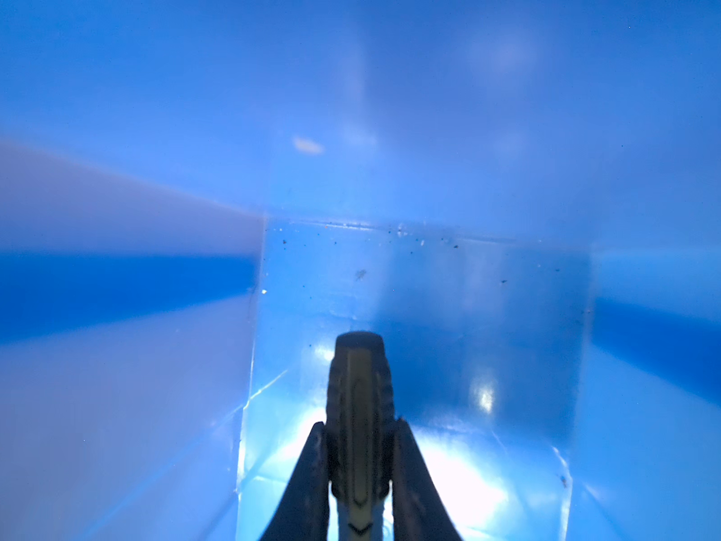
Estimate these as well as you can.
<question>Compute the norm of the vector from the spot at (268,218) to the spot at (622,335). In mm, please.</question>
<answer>Estimated: 127 millimeters.</answer>
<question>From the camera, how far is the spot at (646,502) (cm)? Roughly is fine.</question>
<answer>8 centimeters, roughly.</answer>
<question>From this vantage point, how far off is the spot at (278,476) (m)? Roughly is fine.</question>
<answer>About 0.13 meters.</answer>
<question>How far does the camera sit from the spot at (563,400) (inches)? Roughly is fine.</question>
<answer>Maybe 4 inches.</answer>
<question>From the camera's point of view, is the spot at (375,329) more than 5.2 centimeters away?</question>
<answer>yes</answer>
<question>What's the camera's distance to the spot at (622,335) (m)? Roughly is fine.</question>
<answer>0.09 meters.</answer>
